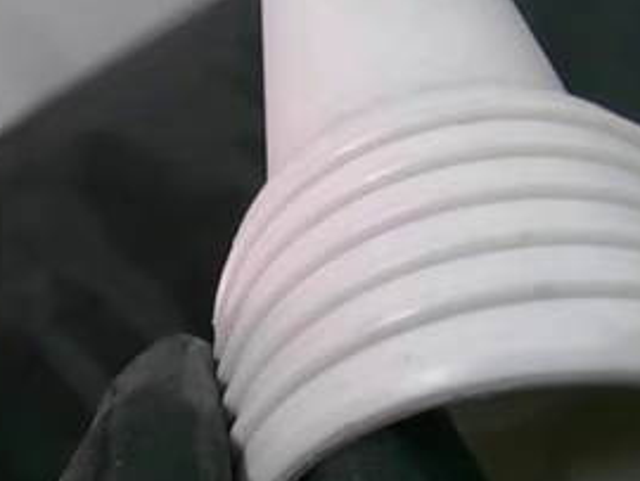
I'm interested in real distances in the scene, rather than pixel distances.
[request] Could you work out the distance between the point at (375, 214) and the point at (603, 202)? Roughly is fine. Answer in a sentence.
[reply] I'd say 16 mm.
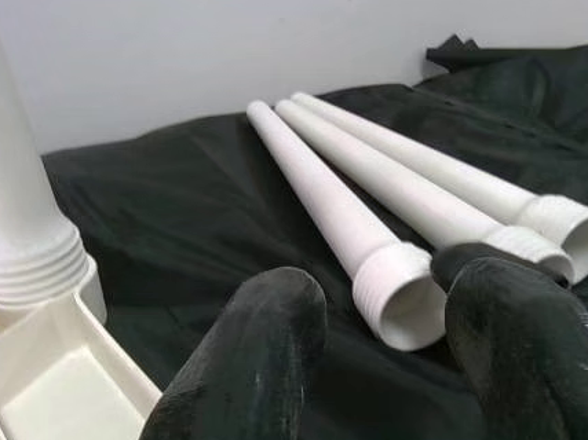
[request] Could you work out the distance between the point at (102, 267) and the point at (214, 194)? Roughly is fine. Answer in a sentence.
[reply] I'd say 111 mm.
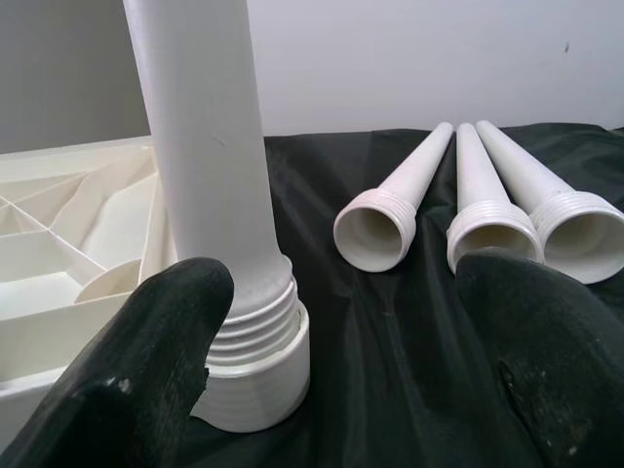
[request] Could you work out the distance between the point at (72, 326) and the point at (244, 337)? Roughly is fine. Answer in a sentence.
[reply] I'd say 89 mm.
